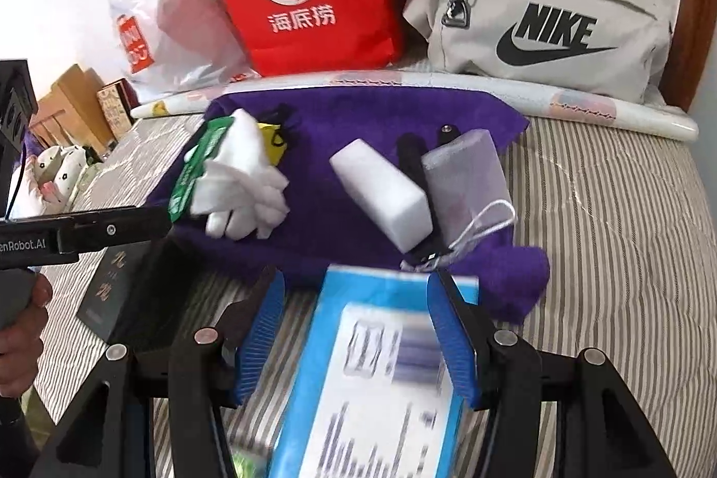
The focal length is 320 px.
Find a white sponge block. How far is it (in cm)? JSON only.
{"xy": [396, 204], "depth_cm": 19.9}
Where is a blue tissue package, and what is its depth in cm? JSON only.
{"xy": [370, 424], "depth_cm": 12.3}
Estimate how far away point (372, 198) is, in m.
0.210
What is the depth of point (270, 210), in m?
0.263
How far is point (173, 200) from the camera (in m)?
0.293
